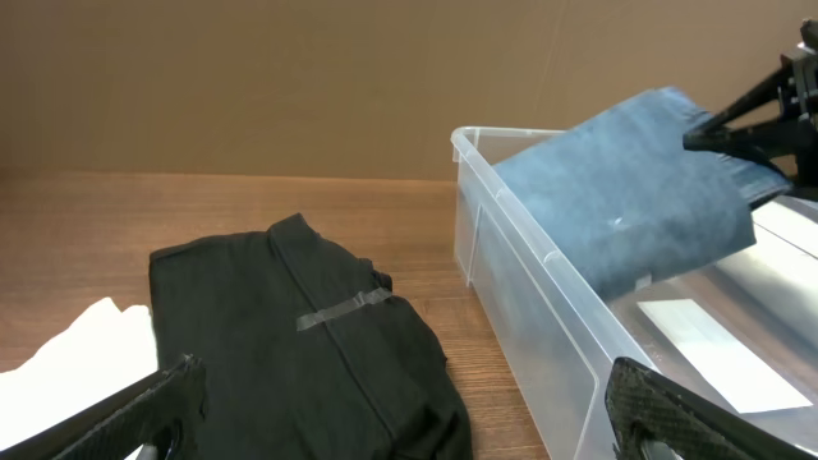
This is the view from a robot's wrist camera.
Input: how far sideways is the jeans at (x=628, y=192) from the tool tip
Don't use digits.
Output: right: six inches
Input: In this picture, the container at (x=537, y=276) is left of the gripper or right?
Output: right
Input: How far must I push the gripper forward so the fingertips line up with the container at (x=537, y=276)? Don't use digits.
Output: five inches
